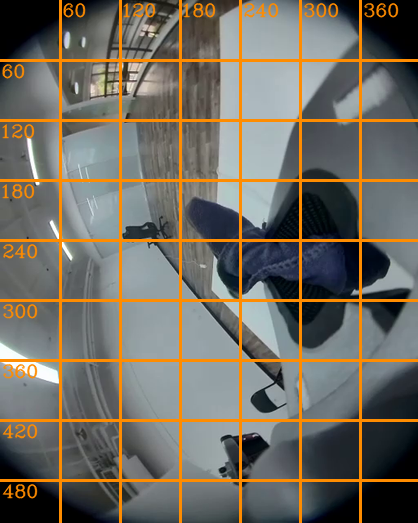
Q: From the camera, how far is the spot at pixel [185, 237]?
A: 7.8 ft.
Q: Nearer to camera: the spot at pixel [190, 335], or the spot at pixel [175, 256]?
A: The spot at pixel [190, 335].
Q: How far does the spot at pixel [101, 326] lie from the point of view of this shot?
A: 7.2 ft.
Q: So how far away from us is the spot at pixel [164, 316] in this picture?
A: 8.5 ft.
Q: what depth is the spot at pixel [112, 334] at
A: 7.0 ft.
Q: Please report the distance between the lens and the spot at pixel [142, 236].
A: 8.6 ft.
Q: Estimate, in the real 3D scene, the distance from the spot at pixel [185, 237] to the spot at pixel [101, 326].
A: 9.6 ft.
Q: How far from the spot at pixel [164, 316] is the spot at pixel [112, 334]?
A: 4.3 ft.
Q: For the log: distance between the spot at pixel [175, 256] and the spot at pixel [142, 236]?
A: 3.4 ft.
